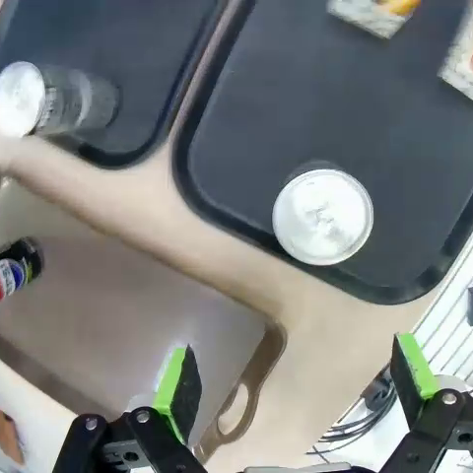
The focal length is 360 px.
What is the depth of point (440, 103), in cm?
26.5
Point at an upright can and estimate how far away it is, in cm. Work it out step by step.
Location: (322, 215)
Edge pixels: (272, 217), (372, 217)
Size in the image = 372 − 272 = 100 px
True size ≈ 5.2 cm
Depth = focal length × true size ÷ size in the image = 360 × 5.2 ÷ 100 = 18.7 cm
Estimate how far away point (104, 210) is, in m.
0.319
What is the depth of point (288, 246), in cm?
18.9
